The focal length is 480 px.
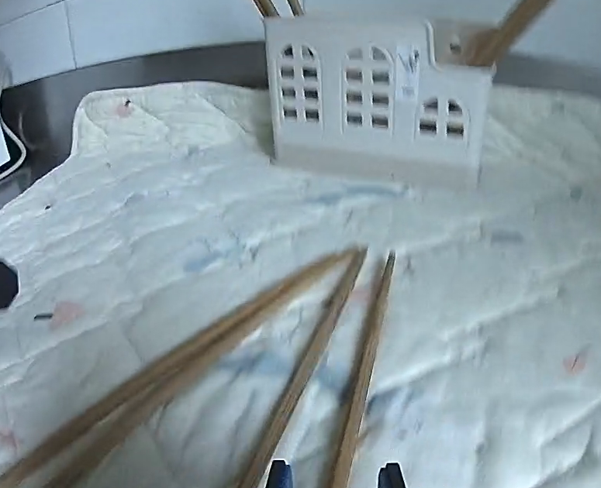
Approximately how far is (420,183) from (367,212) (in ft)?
0.246

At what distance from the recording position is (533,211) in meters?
0.357

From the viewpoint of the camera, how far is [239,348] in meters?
0.232

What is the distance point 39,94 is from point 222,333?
0.591 meters

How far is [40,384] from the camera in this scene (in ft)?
0.719

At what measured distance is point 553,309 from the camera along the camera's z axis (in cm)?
24.5

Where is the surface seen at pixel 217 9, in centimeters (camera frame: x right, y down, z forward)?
(-9.7, -27.8, 50.5)

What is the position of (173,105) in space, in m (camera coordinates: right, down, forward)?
(-0.148, -0.169, 0.538)

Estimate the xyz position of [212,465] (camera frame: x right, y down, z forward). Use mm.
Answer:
(-36, 86, 173)

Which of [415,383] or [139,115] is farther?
[139,115]

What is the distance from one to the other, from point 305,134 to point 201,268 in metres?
0.183

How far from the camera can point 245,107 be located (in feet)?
1.655

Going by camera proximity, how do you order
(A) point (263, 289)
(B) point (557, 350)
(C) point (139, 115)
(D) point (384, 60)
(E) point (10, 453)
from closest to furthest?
(E) point (10, 453)
(B) point (557, 350)
(A) point (263, 289)
(D) point (384, 60)
(C) point (139, 115)

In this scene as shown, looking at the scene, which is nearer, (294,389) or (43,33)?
(294,389)

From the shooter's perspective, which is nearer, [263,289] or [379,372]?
[379,372]

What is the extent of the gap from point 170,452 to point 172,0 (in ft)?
1.698

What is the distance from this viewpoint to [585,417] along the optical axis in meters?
0.177

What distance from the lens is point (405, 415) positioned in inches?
7.41

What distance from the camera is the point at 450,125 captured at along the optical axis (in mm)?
371

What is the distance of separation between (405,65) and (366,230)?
0.143 meters

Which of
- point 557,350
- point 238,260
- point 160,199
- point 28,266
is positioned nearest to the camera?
point 557,350

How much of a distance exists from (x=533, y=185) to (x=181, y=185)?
0.319m

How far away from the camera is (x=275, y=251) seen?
0.313 metres
